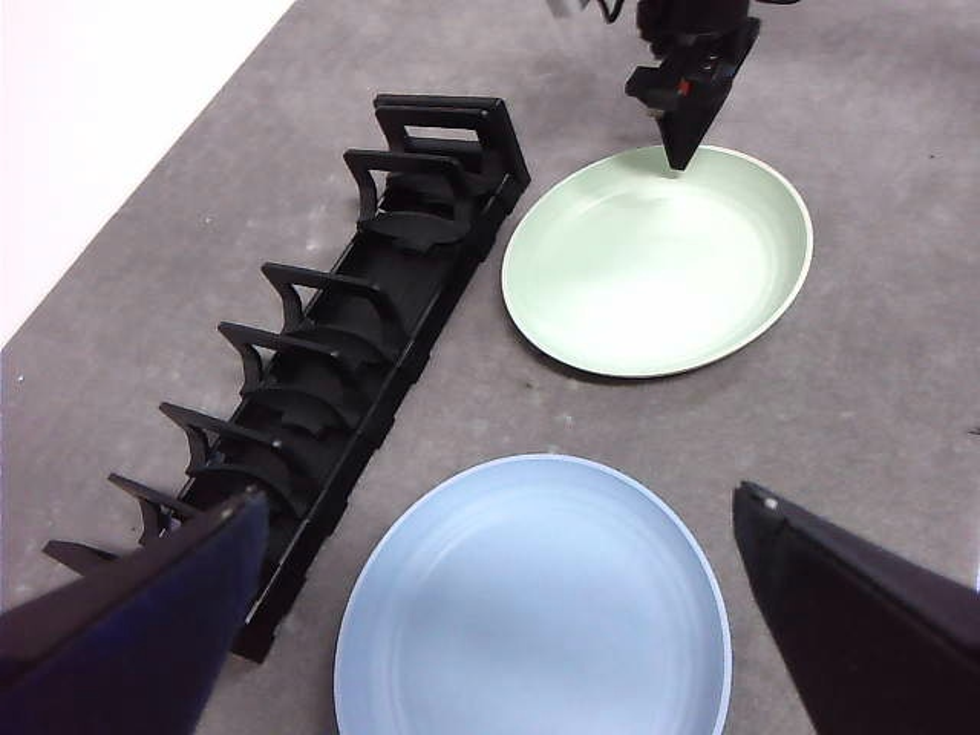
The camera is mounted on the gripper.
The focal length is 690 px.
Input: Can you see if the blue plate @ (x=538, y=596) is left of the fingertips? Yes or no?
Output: no
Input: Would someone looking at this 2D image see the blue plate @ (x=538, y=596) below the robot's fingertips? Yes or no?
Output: yes
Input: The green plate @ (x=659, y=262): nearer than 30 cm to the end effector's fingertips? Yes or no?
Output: no
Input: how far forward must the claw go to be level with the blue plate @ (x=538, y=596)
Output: approximately 0.190 m
